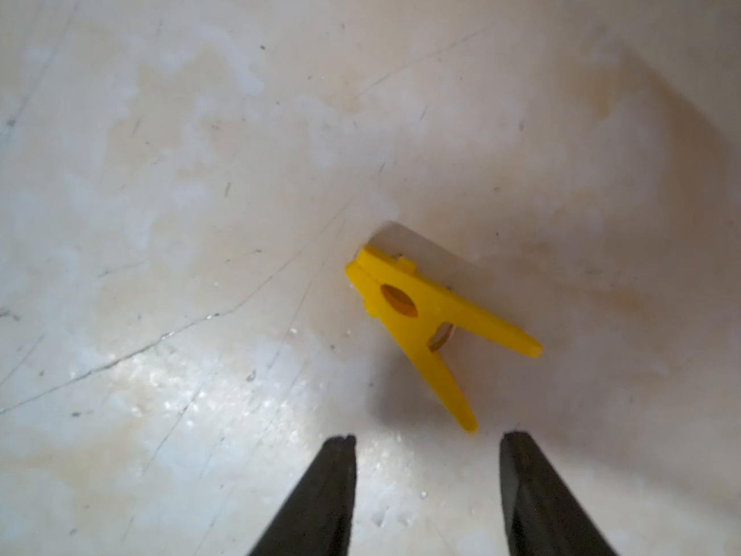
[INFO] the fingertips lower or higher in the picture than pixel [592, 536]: higher
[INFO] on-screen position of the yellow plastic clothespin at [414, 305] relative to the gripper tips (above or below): above
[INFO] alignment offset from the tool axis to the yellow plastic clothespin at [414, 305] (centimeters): left: 0.7; up: 2.8
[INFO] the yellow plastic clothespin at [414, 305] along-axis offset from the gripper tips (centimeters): 2.5
